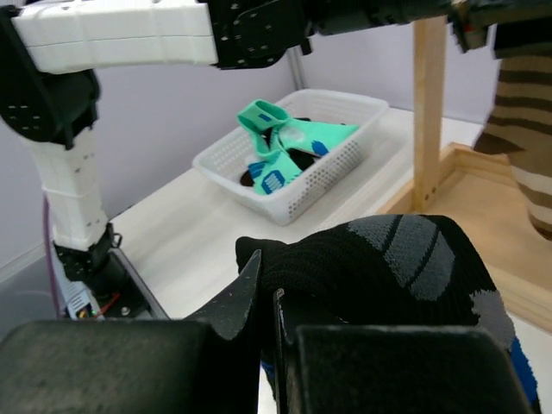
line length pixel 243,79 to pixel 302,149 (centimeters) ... 45
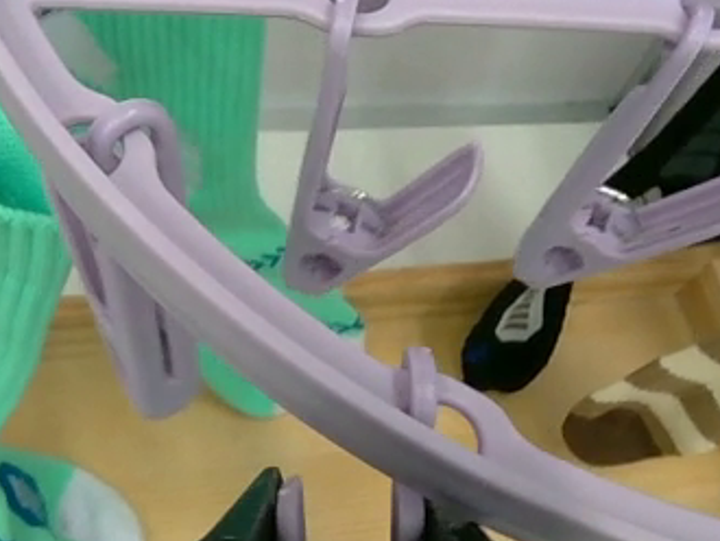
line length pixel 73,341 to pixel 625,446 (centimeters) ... 33
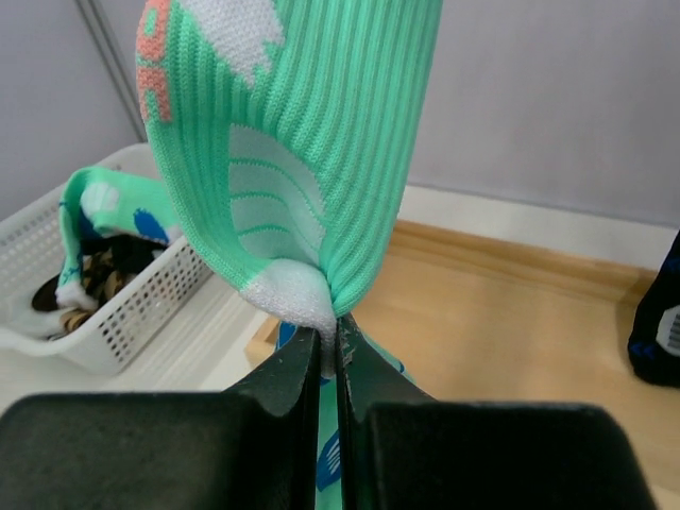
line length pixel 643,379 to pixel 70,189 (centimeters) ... 63
